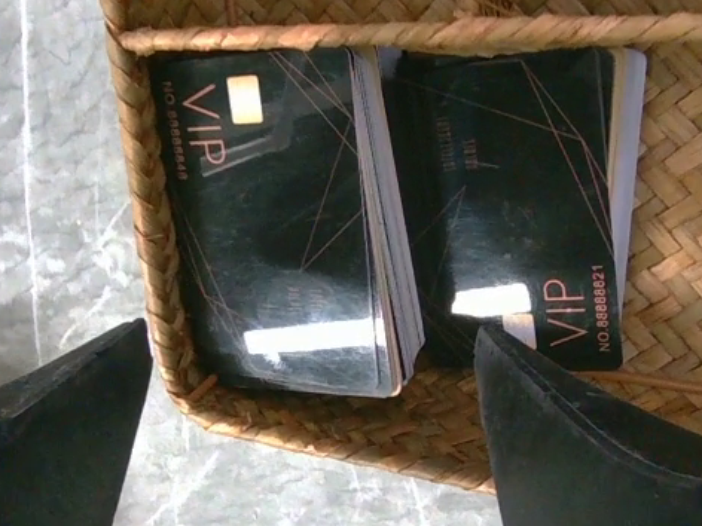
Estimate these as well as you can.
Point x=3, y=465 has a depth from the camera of 8.5 cm.
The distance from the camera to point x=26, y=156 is 24.5 cm.
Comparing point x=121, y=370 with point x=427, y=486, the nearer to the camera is point x=121, y=370.
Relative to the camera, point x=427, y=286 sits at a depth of 18.5 cm.
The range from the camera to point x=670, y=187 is 17.0 cm.
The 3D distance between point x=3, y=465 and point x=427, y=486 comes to 17.5 cm.
